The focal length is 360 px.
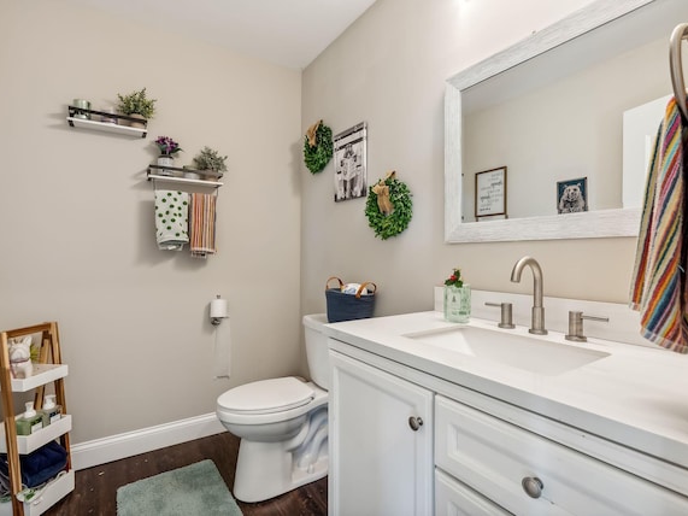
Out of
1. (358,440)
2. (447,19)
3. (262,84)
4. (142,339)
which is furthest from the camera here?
(262,84)

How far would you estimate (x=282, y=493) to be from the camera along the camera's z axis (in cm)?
167

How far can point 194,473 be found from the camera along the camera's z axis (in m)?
1.81

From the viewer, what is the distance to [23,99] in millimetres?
1745

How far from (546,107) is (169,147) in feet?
6.13

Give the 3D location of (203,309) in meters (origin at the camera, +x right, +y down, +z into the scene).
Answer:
(-0.89, 0.32, 2.23)

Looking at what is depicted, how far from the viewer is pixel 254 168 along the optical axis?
7.94ft

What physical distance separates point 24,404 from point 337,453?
1693mm

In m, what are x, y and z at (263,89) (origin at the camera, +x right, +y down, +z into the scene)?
(-0.56, -1.16, 2.46)

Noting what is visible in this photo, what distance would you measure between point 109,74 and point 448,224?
1.99 m

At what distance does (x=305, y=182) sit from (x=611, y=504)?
2315 mm

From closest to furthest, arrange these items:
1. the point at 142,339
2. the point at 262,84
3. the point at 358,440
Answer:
the point at 358,440
the point at 142,339
the point at 262,84

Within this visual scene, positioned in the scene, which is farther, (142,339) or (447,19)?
(142,339)

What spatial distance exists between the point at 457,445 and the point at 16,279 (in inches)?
83.7

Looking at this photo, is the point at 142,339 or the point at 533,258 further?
the point at 142,339

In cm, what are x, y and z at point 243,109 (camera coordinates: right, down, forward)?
(-67, -100, 238)

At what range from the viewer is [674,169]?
509 mm

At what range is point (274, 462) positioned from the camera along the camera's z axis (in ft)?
5.46

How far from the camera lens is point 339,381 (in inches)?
45.3

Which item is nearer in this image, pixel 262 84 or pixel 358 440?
pixel 358 440

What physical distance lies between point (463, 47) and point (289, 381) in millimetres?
1734

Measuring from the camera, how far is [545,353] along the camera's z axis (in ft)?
3.33

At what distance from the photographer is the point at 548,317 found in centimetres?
115
